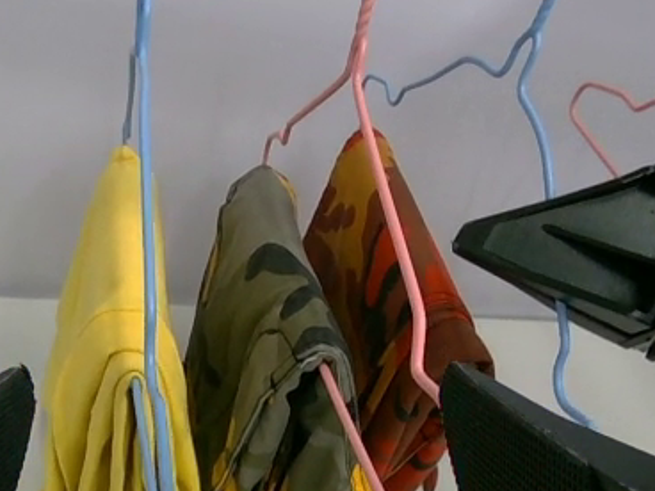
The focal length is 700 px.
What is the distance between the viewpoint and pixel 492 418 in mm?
122

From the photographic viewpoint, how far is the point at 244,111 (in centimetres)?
69.4

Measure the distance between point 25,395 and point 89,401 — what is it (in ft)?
0.631

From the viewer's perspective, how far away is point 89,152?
68.0cm

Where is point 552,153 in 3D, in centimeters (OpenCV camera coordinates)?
(24.5, -9.9, 81.0)

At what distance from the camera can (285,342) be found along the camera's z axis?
0.335m

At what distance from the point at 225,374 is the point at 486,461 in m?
0.290

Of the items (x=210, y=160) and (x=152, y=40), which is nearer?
(x=152, y=40)

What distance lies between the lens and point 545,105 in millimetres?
772

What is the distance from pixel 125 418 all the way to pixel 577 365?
69.0cm

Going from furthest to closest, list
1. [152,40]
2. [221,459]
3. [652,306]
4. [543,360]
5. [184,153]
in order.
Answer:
[543,360] > [184,153] > [152,40] > [221,459] > [652,306]

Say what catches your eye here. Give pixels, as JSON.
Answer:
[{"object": "blue hanger", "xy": [150, 313]}, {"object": "pink hanger", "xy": [419, 330]}]

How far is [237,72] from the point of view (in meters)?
0.670

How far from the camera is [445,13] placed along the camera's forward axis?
68.6 centimetres

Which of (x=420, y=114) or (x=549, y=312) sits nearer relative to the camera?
(x=420, y=114)

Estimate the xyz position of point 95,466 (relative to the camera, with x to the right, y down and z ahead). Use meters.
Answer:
(-0.117, 0.111, 0.331)

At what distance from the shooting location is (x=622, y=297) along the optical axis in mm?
286

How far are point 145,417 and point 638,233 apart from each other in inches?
8.54
